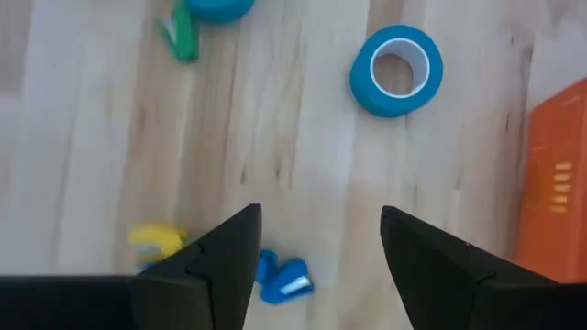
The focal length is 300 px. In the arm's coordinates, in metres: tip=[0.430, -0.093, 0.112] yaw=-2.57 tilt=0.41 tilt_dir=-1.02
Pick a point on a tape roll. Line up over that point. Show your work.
Tape roll: at (400, 40)
Going straight down, the gripper lands at: (306, 197)
Error right in the picture ≈ 0.064 m
Error up in the picture ≈ 0.111 m
Picture right, in the arm's axes = (cos(yaw), sin(yaw)) = (cos(-2.57), sin(-2.57)) = (-0.841, -0.541)
Picture up, in the arm's axes = (-sin(yaw), cos(yaw)) = (0.541, -0.841)
Move = error right × picture right + error up × picture up = 0.064 × (-0.841, -0.541) + 0.111 × (0.541, -0.841) = (0.006, -0.128) m
Goal = tip + move = (0.430, -0.093) + (0.006, -0.128) = (0.436, -0.221) m
Length of the move = √(0.006² + (-0.128)²) = 0.128 m
Lined up already (within 0.02 m)? 0.128 ≥ 0.02, so no
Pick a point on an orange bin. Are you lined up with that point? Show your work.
Orange bin: at (551, 255)
Going straight down, the gripper lands at: (306, 197)
Error right in the picture ≈ 0.155 m
Error up in the picture ≈ -0.035 m
Picture right, in the arm's axes = (cos(yaw), sin(yaw)) = (cos(-2.57), sin(-2.57)) = (-0.841, -0.541)
Picture up, in the arm's axes = (-sin(yaw), cos(yaw)) = (0.541, -0.841)
Move = error right × picture right + error up × picture up = 0.155 × (-0.841, -0.541) + (-0.035) × (0.541, -0.841) = (-0.149, -0.054) m
Goal = tip + move = (0.430, -0.093) + (-0.149, -0.054) = (0.281, -0.147) m
Length of the move = √((-0.149)² + (-0.054)²) = 0.158 m
Lined up (within 0.02 m)? 0.158 ≥ 0.02, so no
